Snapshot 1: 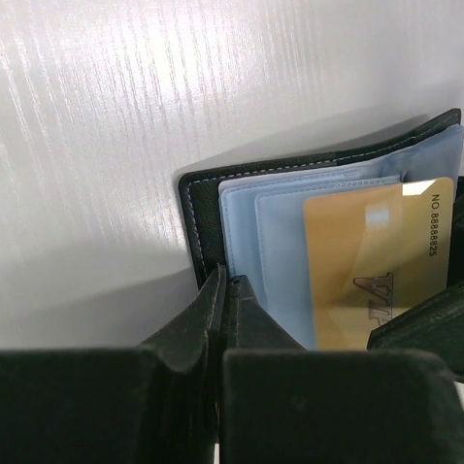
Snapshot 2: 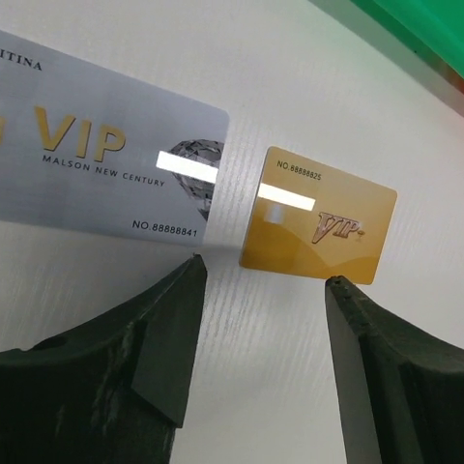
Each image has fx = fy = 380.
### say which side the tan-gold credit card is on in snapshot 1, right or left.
right

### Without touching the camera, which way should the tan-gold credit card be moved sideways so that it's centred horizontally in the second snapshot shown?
left

